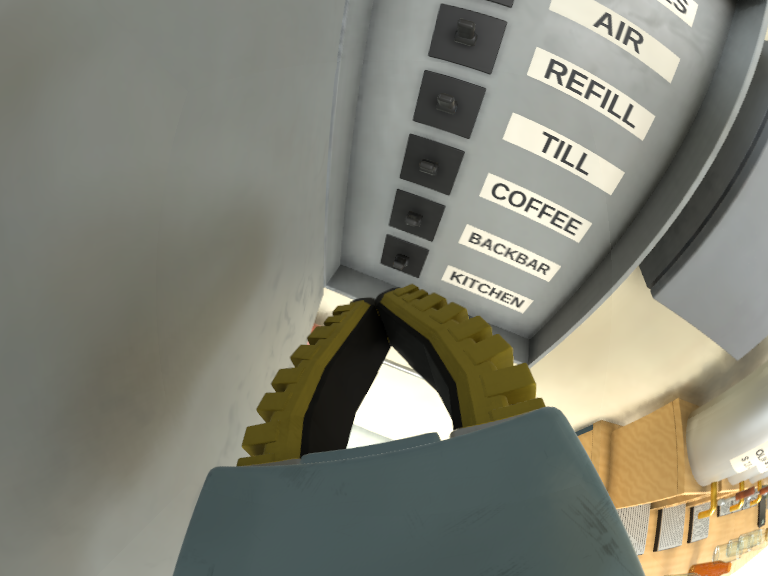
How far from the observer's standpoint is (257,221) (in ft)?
0.469

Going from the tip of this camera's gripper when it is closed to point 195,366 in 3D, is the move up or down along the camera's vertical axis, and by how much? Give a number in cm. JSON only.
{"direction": "down", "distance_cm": 1.8}

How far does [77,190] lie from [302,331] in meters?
0.294

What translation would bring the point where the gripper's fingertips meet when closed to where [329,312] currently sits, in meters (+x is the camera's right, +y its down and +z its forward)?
(-0.126, 0.041, 0.525)

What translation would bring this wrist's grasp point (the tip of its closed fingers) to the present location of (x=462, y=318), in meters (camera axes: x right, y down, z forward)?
(0.028, -0.005, -0.040)

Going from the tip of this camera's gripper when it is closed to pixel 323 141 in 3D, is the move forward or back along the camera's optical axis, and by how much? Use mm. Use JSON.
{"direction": "forward", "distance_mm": 84}

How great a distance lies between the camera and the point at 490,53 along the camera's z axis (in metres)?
0.182

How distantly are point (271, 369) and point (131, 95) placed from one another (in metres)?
0.216

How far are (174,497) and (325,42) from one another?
10.75 inches

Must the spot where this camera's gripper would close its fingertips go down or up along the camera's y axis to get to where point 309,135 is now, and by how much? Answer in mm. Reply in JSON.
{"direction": "up", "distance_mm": 126}

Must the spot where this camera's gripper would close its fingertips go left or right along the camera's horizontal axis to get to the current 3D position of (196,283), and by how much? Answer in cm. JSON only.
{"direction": "left", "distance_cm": 7.3}

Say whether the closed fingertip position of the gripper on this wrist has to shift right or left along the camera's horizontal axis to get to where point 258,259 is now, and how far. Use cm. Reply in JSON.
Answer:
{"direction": "left", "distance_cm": 7.2}

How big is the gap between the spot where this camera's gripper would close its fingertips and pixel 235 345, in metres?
0.084

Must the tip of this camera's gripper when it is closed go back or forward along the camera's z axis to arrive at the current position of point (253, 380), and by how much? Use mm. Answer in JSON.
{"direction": "forward", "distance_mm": 41}

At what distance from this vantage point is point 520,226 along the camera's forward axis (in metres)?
0.297

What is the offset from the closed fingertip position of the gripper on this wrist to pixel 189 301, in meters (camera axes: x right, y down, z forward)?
(-0.075, -0.011, -0.045)

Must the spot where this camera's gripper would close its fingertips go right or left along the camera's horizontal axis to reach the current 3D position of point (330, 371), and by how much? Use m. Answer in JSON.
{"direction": "left", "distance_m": 0.018}

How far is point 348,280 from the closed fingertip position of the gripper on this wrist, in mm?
298

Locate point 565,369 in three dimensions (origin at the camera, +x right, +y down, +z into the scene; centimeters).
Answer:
(38.3, 17.2, 51.3)

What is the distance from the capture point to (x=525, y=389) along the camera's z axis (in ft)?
0.201
